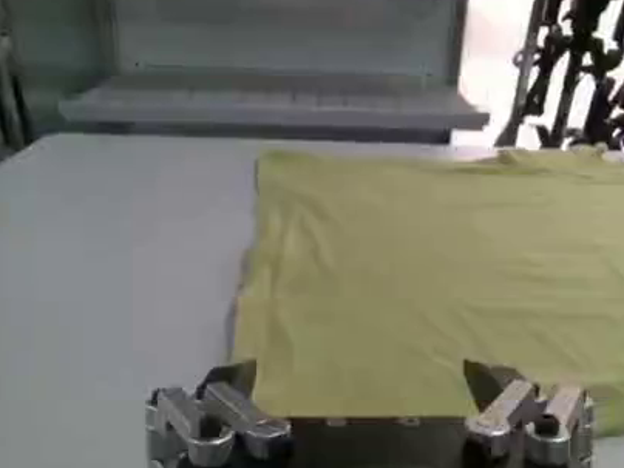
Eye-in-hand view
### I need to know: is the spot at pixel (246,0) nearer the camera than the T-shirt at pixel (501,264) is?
No.

